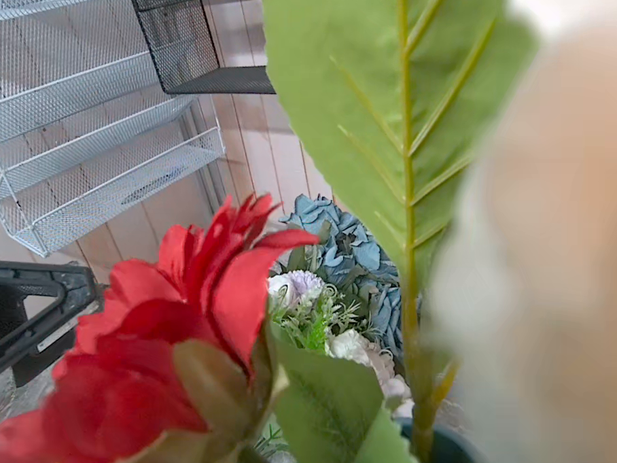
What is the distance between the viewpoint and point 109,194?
0.67m

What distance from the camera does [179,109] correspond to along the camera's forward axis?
755mm

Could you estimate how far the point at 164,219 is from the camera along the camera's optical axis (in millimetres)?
855

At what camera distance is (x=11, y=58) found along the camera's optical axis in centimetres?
62.5

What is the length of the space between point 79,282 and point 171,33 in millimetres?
534

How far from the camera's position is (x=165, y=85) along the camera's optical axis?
25.58 inches

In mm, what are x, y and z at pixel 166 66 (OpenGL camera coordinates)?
(-199, 216, -654)

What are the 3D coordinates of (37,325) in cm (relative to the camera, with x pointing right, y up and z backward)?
(-11.8, -3.9, -19.8)

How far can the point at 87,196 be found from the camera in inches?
25.30

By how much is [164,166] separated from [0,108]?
229mm

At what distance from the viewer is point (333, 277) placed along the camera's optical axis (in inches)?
19.62

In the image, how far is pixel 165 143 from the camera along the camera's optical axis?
76.6 cm
